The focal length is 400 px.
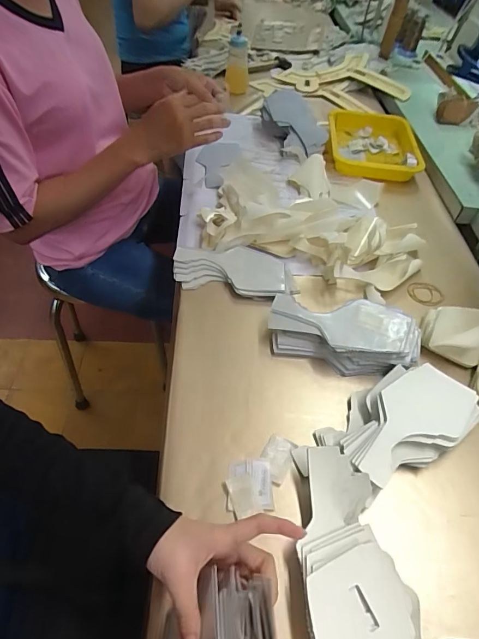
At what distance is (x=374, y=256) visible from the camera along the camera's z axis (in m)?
0.665

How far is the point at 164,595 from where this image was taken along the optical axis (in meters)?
0.378

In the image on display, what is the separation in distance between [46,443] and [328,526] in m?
0.295

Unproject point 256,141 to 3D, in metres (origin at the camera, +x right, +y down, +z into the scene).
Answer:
(0.038, -0.399, 0.899)

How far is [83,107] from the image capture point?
670mm

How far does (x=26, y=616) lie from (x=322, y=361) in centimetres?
45.5

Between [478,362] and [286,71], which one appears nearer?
[478,362]

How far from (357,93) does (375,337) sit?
2.658 feet

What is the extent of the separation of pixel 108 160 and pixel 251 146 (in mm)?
339

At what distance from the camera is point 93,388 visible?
4.177 ft

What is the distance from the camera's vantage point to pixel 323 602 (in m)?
0.364

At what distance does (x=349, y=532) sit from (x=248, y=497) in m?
0.109

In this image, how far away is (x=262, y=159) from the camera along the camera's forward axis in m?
0.853

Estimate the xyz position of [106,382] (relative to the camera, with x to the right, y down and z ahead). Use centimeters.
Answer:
(-42.1, 19.8, 127.3)

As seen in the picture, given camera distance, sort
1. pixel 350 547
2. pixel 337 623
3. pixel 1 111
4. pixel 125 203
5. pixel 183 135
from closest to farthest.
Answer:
pixel 337 623 → pixel 350 547 → pixel 1 111 → pixel 183 135 → pixel 125 203

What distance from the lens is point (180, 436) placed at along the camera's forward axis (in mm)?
477

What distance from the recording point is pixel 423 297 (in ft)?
2.143

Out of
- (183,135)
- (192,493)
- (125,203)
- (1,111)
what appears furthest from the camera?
(125,203)

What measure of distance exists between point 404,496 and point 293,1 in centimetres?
147.7

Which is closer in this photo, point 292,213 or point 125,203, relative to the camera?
point 292,213

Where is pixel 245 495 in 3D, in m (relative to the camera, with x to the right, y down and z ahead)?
(0.007, 0.193, 0.441)

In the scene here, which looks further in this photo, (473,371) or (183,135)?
(183,135)

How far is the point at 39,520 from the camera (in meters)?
0.424
